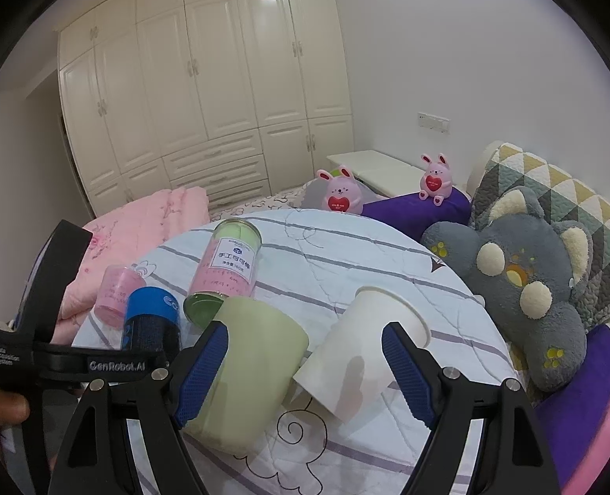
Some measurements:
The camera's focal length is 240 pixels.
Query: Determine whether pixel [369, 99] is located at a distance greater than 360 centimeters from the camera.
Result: no
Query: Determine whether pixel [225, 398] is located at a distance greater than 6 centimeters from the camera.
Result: yes
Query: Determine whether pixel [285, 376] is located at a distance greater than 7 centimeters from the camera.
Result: yes
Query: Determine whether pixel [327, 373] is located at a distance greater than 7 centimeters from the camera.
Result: yes
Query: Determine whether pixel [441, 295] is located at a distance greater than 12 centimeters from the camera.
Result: yes
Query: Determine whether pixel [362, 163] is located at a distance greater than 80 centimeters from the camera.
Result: yes
